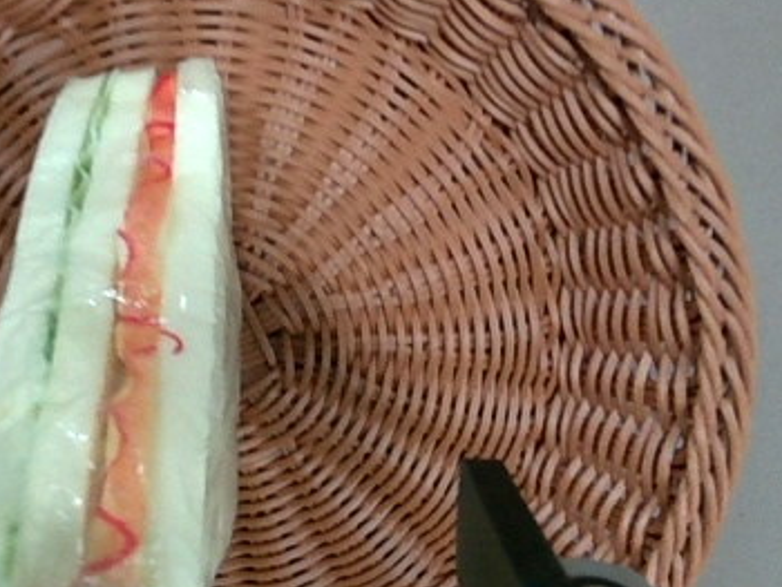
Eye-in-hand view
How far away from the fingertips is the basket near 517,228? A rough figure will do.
~0.14 metres
